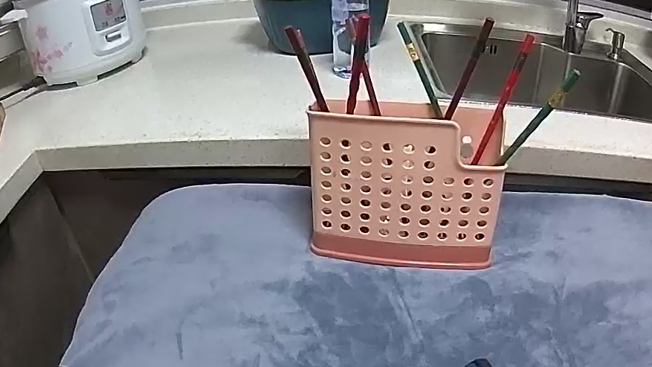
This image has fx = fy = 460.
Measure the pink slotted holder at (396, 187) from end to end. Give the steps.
Physical span ≈ 16.0 cm
Opposite edges: (400, 265), (408, 102)
Apparent span = √((408 - 400)² + (265 - 102)²) = 163 px
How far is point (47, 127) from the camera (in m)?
0.664
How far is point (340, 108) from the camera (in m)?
0.438
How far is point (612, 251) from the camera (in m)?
0.396
